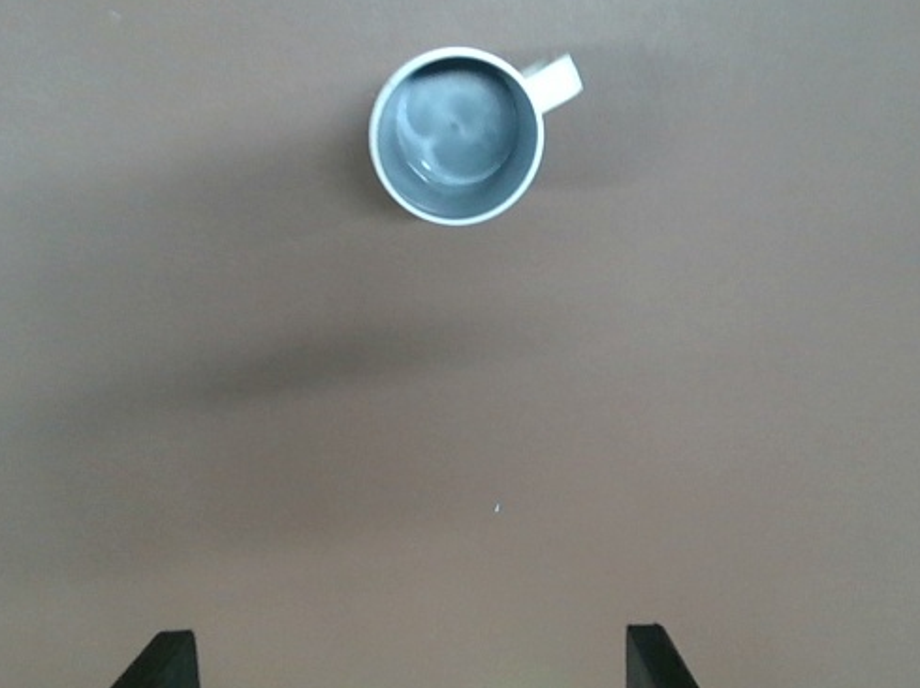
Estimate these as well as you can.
**Where do I need to move, side to side and up and down, to be pointing at the cup? No need to be exact. Answer in a sentence.**
The in-plane displacement between the gripper axis and the cup amounts to 9 mm right and 180 mm up.

**Tell me whether the jaws would still fall short of the cup once pushed 600 mm along their axis. (Y/N)**
N

